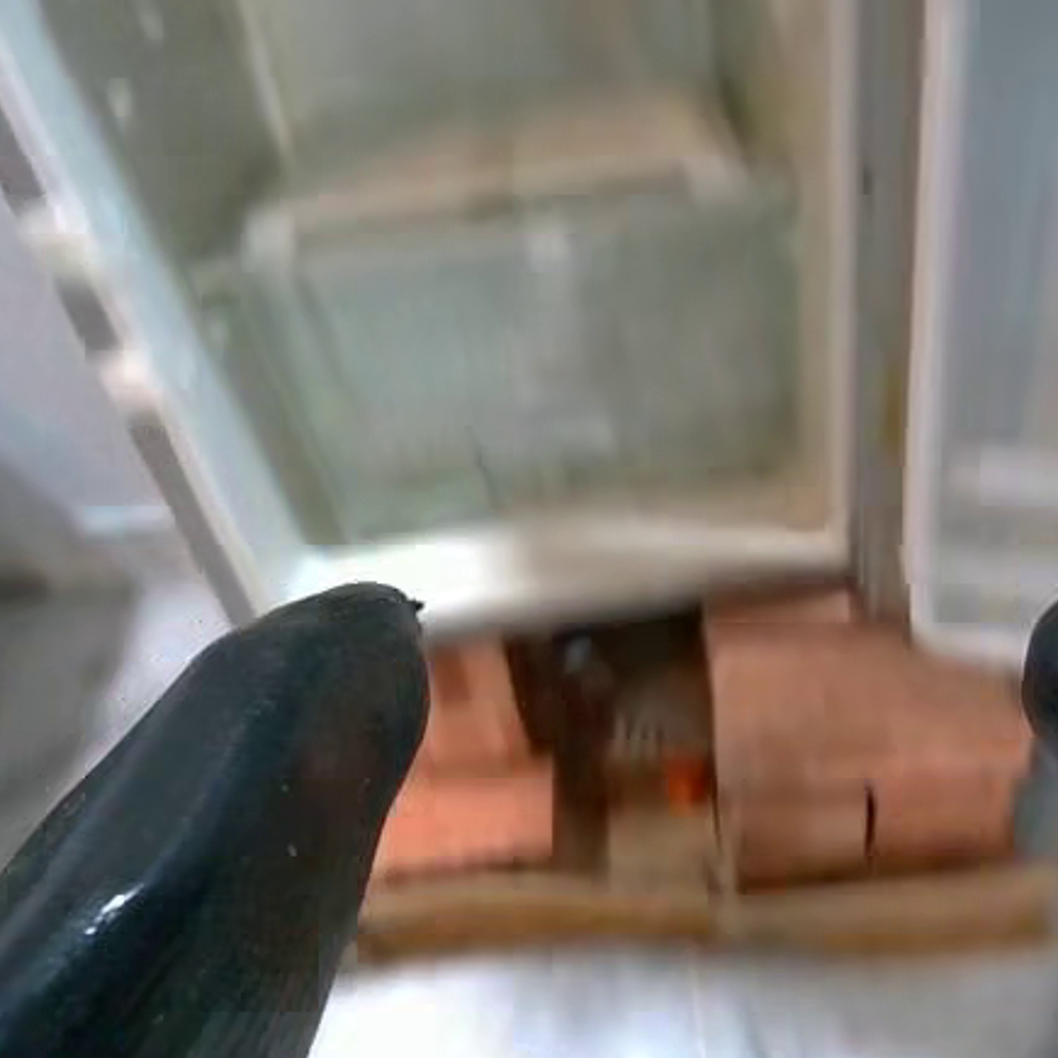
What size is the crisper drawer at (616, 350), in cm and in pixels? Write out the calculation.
True size ≈ 34.8 cm
Opposite edges: (281, 393), (797, 328)
Size in the image = √((797 − 281)² + (393 − 328)²) = 520 px
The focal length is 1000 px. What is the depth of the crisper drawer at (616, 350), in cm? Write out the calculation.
Depth = focal length × true size ÷ size in the image = 1000 × 34.8 ÷ 520 = 66.9 cm
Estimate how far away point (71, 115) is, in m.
0.490
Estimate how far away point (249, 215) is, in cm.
59.9
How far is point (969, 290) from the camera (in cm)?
43.7
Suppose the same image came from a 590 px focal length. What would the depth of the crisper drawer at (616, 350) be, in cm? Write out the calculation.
Depth = focal length × true size ÷ size in the image = 590 × 34.8 ÷ 520 = 39.5 cm
